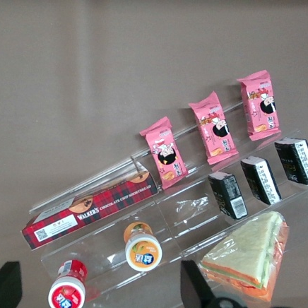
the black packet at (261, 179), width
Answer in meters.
0.043 m
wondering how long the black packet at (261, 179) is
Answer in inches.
3.4 in
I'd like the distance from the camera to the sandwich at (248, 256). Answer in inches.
14.1 in
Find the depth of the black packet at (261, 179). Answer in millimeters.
433 mm
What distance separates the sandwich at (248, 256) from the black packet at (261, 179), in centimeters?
13.7 cm
